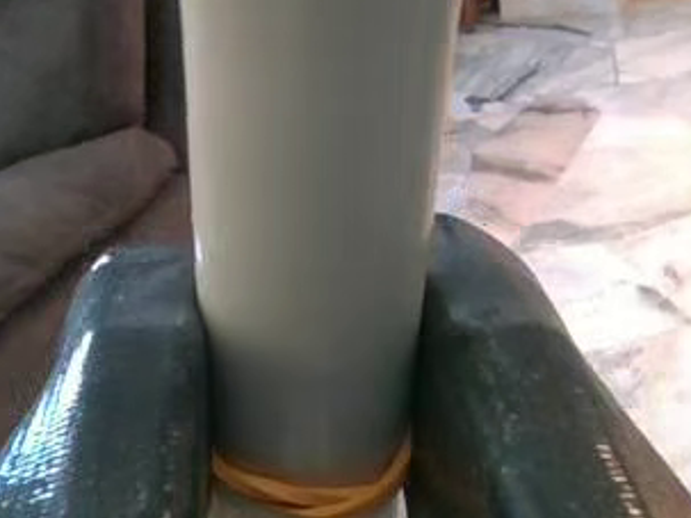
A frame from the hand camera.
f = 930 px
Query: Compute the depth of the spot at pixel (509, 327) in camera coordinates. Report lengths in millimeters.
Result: 77 mm.
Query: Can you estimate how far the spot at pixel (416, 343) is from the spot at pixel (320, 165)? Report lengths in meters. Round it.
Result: 0.02 m.
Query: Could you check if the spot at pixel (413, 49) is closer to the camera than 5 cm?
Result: No.
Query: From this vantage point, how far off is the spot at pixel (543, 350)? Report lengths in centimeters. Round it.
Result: 7 cm.
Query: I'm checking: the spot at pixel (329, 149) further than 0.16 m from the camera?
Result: No.
